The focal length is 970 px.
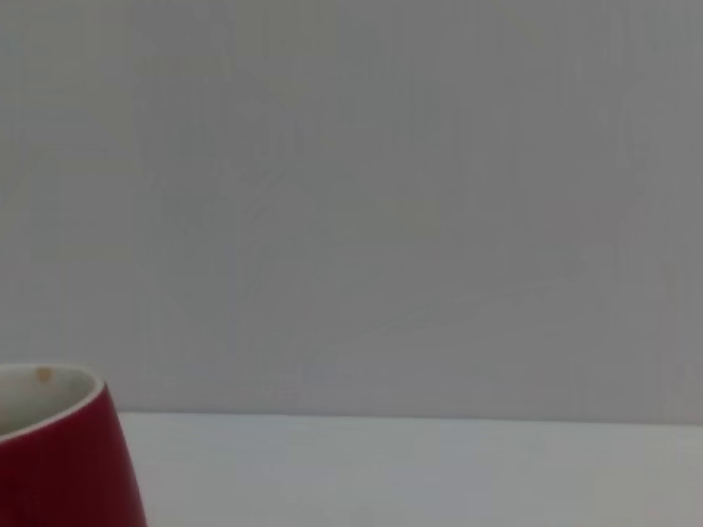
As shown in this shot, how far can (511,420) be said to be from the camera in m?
0.441

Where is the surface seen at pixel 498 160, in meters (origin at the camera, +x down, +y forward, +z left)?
(-0.043, 0.409, -0.062)

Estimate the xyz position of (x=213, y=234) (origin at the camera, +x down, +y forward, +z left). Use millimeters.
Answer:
(-14, 461, 66)

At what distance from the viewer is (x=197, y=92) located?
1.432ft

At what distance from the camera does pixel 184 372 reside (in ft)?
1.623

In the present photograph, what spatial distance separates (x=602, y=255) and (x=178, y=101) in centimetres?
20.0

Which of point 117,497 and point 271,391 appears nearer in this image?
point 117,497

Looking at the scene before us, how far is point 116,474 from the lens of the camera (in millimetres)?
254

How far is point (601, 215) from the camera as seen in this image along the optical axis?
15.91 inches

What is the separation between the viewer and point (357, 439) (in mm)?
434

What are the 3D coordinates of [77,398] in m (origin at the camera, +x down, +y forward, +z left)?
(0.039, 0.284, 0.080)

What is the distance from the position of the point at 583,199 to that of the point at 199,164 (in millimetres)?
174

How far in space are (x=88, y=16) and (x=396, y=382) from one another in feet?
0.717

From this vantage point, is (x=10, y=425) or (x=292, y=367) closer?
(x=10, y=425)

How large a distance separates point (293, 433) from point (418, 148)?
0.144 meters

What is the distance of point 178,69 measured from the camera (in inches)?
17.14

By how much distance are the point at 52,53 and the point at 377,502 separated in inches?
9.92

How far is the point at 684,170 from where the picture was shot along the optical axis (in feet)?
1.281

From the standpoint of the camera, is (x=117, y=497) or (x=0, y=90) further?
(x=0, y=90)

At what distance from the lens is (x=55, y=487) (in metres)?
0.230
